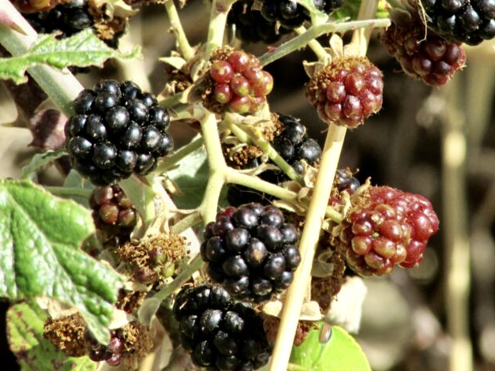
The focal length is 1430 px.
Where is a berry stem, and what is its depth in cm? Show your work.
Position in the image: (316, 34)
Endpoints: (258, 58), (388, 20)
Apparent size = sqrt((388 - 258)^2 + (58 - 20)^2) = 135 px
Real size ≈ 2.2 cm
Depth = focal length * real size / apparent size = 1430 * 2.2 / 135 = 23.3 cm
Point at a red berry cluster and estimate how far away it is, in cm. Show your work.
Position in the image: (387, 230)
Endpoints: (345, 256), (430, 204)
Apparent size = sqrt((430 - 345)^2 + (256 - 204)^2) = 100 px
Real size ≈ 1.6 cm
Depth = focal length * real size / apparent size = 1430 * 1.6 / 100 = 22.9 cm
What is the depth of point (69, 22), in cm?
24.5
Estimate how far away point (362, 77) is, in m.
0.232
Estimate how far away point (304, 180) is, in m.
0.234
